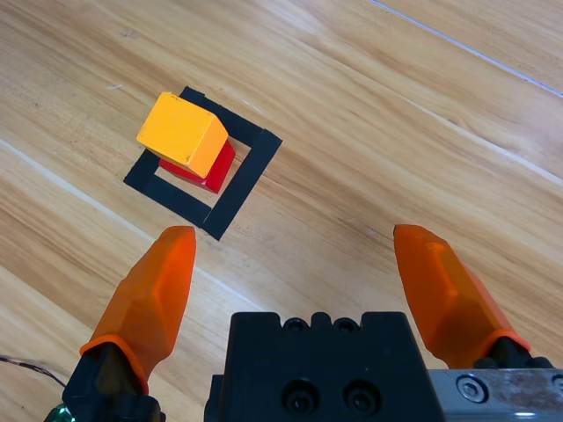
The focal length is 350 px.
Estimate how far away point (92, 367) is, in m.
0.078
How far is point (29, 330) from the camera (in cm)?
29.0
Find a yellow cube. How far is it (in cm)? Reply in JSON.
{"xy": [185, 134], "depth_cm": 22.0}
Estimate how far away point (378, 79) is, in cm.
30.1
